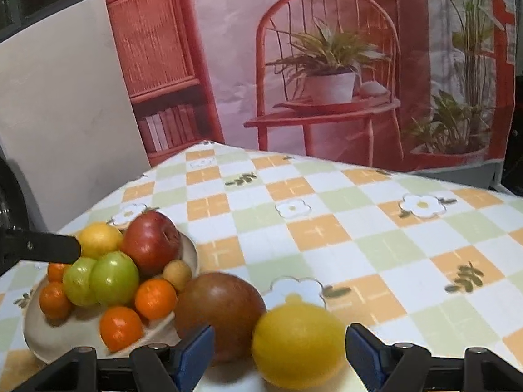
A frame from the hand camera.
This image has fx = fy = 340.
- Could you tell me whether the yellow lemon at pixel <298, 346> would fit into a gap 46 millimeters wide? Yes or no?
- no
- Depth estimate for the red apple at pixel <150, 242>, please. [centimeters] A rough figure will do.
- 29 centimeters
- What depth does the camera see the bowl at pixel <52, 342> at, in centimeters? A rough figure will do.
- 26 centimeters
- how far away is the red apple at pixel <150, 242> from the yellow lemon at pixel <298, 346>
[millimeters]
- 171 millimeters
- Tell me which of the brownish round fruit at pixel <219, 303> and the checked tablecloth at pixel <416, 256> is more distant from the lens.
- the checked tablecloth
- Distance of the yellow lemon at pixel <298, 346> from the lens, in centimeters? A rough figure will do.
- 19 centimeters
